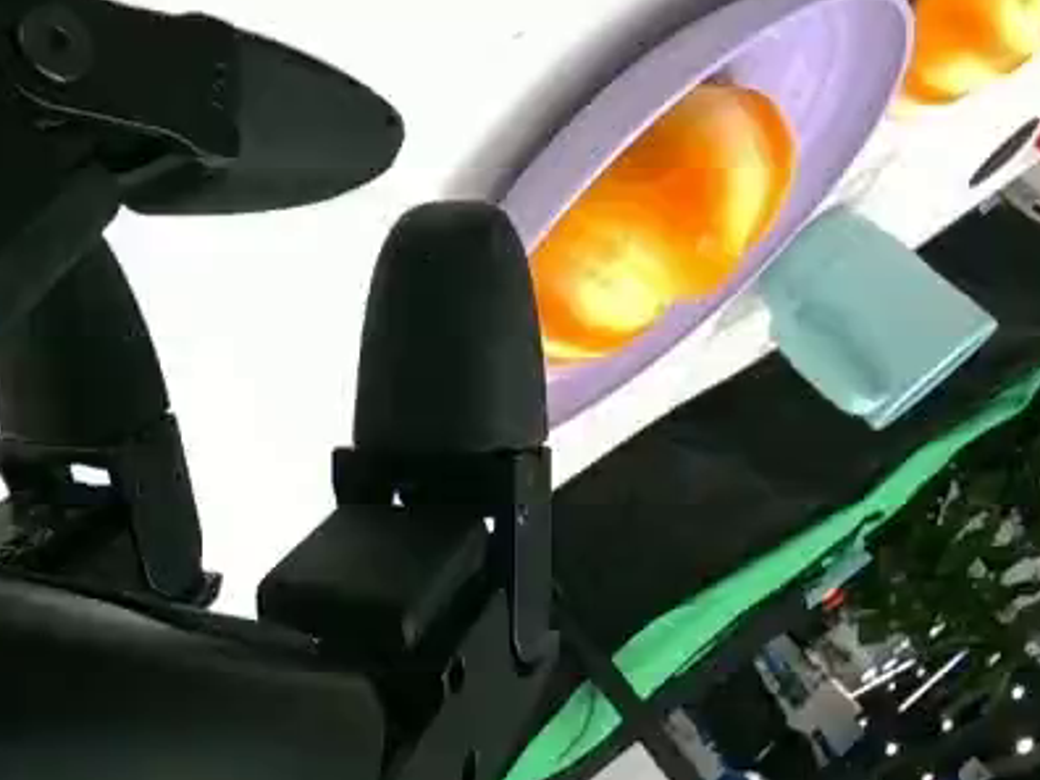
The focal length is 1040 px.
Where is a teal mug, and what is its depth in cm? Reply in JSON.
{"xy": [867, 316], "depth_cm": 49.7}
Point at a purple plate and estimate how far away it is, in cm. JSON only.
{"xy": [820, 51], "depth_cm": 33.2}
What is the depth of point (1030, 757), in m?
4.559
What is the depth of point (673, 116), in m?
0.274
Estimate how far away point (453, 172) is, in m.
0.266
